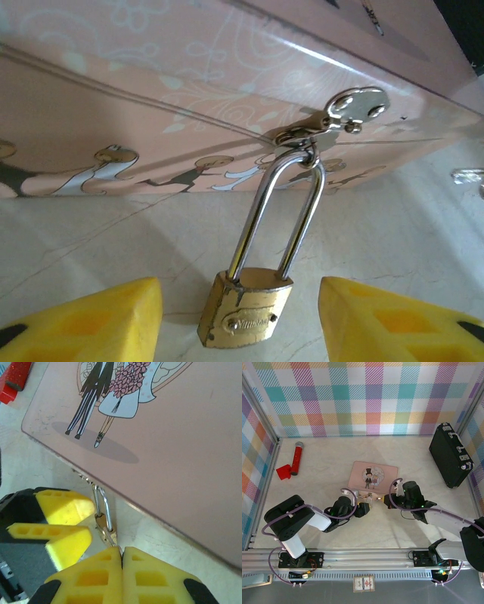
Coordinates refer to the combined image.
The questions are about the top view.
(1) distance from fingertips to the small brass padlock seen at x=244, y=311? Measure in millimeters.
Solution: About 10 mm.
